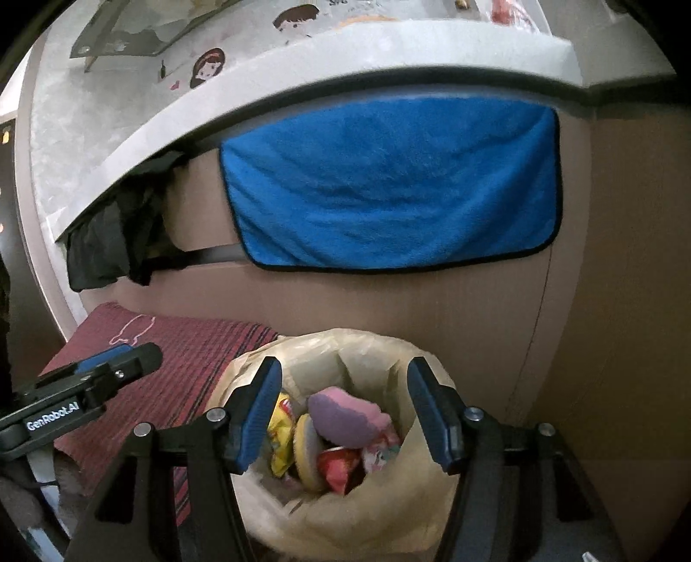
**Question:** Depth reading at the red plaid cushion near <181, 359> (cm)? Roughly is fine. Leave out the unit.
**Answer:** 32

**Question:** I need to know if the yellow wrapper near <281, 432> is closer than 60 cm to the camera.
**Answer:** yes

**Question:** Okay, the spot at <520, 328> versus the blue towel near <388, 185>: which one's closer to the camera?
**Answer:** blue towel near <388, 185>

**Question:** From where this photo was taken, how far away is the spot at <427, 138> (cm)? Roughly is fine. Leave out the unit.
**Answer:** 20

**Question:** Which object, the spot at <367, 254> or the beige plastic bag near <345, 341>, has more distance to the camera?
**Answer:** beige plastic bag near <345, 341>

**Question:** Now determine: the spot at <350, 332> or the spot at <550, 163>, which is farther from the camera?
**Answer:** spot at <350, 332>

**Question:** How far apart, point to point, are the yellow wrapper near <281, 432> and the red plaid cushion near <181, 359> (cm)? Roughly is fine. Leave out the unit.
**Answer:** 19

